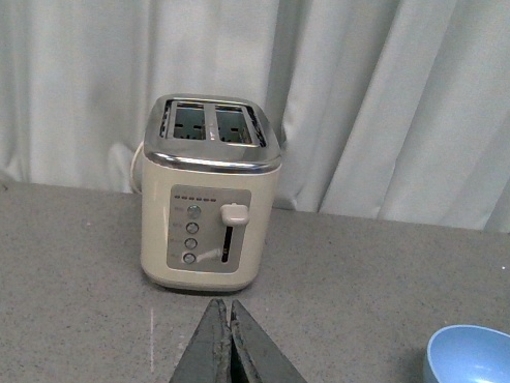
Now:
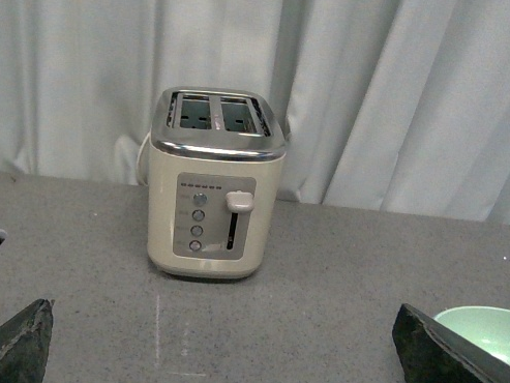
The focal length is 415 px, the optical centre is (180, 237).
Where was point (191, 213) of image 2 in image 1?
[185, 226]
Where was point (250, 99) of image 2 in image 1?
[246, 107]
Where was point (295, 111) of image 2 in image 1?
[291, 118]
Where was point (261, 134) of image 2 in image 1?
[256, 144]
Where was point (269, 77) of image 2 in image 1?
[265, 84]
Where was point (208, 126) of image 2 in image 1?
[202, 136]
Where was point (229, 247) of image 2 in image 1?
[223, 260]
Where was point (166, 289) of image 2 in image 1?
[159, 302]
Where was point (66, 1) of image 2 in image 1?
[58, 7]
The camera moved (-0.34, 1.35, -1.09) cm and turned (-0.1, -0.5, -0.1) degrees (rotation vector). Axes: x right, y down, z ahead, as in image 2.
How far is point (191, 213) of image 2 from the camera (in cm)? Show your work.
In image 1: (185, 226)
Lens distortion: small
With the camera's turn undone = (185, 226) rotated by (0.1, 0.5, 0.1) degrees = (189, 225)
Shift in y = 225 - 213 = 12 px
Pixels from centre = 225 - 237 = -12 px
Depth = (focal length · move down - pixels from centre · move ahead) / shift = (415 · 1.35 - (-12) · (-1.09)) / 12 = (560.25 - 13.08) / 12 = 547.17 / 12 = 45.6 cm
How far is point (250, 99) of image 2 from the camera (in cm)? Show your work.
In image 1: (246, 107)
Lens distortion: small
With the camera's turn undone = (246, 107) rotated by (0.1, 0.5, 0.1) degrees = (250, 106)
Shift in y = 106 - 99 = 7 px, too small to triangulate
Estimated depth ≈ 58.0 cm
